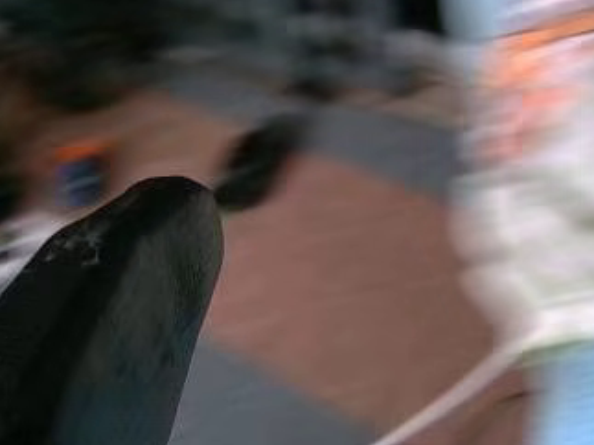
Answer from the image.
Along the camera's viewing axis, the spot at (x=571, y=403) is 27.4 centimetres out.
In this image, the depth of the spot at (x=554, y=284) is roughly 27.6 centimetres.
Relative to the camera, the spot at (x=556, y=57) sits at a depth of 32.2 centimetres.
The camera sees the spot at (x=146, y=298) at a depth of 8.1 centimetres.
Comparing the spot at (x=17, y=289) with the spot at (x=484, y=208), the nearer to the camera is the spot at (x=17, y=289).
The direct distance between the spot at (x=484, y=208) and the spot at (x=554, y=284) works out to 4.9 centimetres.
